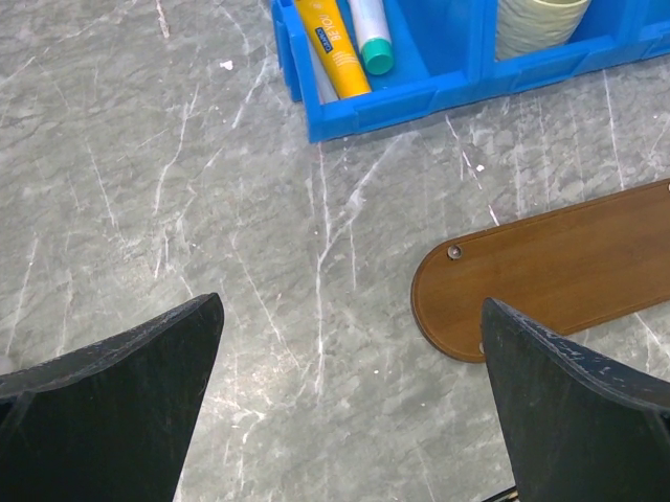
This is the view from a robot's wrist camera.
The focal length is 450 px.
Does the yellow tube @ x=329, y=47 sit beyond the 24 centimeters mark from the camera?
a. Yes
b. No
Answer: a
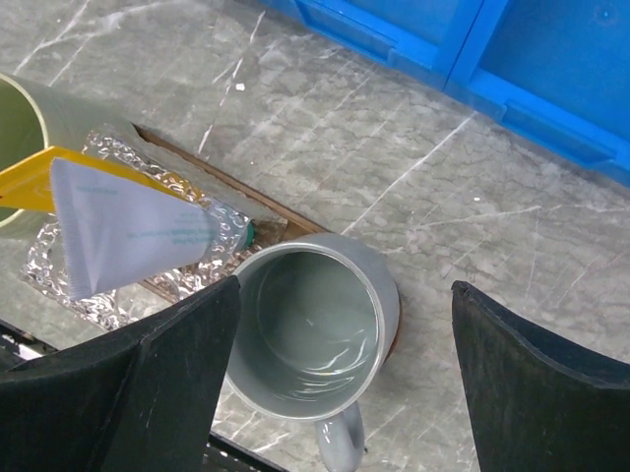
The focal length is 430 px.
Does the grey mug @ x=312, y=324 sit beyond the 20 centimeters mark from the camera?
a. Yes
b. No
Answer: a
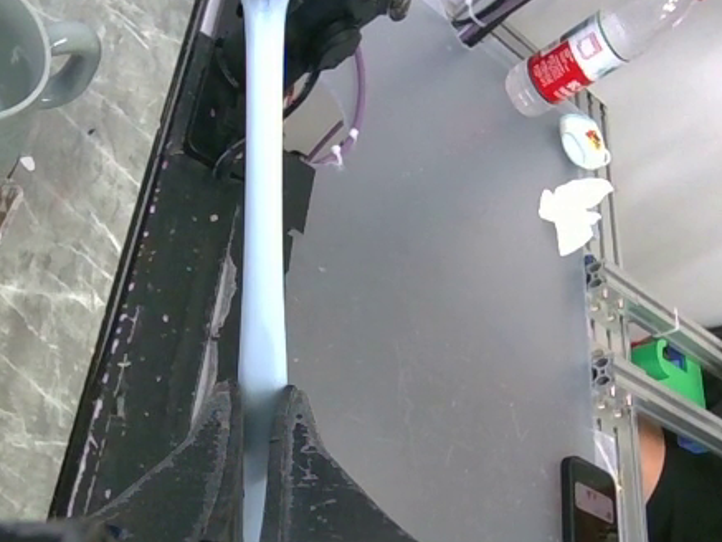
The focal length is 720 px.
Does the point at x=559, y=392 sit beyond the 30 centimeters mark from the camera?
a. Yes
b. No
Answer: a
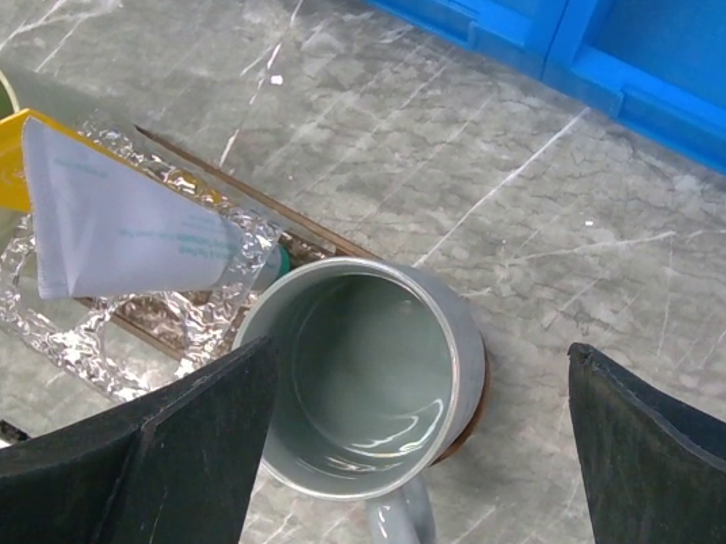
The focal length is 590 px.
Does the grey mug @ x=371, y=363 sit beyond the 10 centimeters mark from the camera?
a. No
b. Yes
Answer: b
